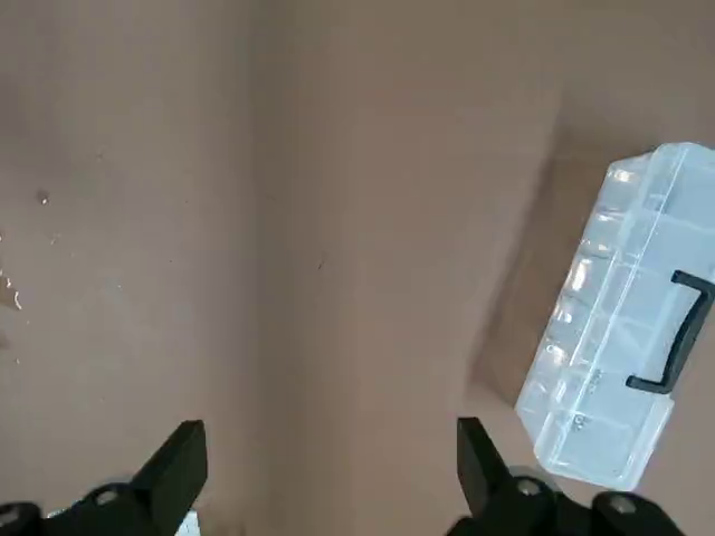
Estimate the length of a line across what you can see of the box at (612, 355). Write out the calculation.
True span: about 37.3 cm
Edges: (565, 477), (696, 145)
Apparent span = sqrt((696 - 565)^2 + (477 - 145)^2) = 357 px
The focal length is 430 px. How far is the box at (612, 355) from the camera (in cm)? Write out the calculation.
Depth = focal length * true span / apparent span = 430 * 37.3 / 357 = 44.9 cm
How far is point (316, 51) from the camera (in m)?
0.51
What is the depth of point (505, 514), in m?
0.09
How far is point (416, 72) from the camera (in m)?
0.51
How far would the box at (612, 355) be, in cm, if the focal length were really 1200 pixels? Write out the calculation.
Depth = focal length * true span / apparent span = 1200 * 37.3 / 357 = 125.4 cm
